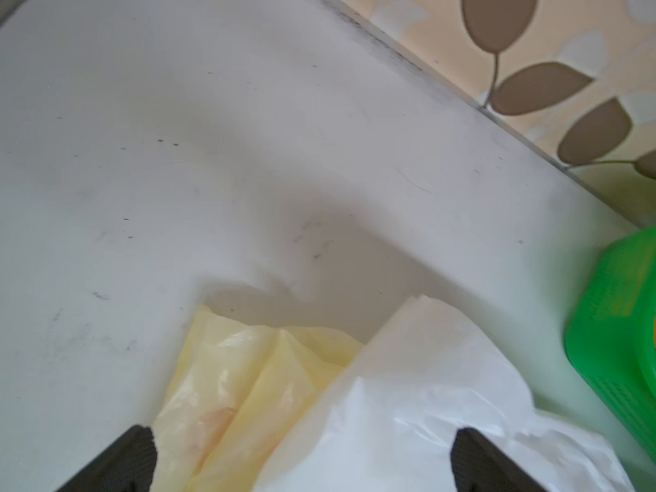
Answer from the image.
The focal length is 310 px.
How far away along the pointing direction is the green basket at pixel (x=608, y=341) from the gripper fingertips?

19.2 centimetres

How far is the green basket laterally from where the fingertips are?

right by 31.7 centimetres

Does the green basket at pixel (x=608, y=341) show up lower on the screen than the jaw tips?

no

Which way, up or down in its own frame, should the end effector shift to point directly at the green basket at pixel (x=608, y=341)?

down

